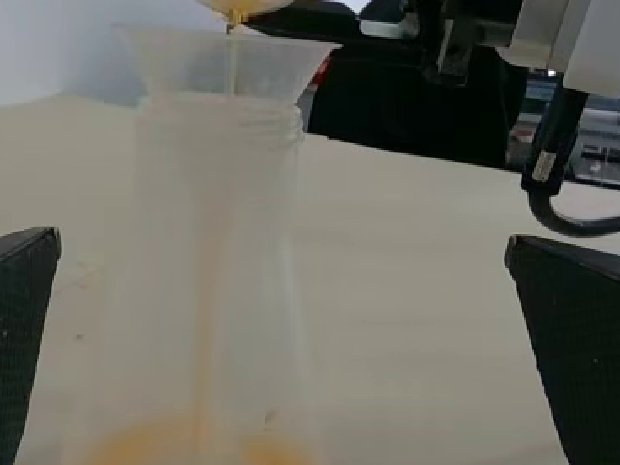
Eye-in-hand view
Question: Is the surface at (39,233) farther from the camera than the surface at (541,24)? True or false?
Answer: False.

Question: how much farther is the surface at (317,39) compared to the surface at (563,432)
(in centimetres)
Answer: About 13.0 cm.

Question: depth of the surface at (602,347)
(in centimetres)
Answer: About 8.2 cm.

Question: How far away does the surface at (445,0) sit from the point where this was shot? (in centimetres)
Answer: About 20.0 cm.

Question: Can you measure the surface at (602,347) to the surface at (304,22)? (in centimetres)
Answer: About 16.1 cm.

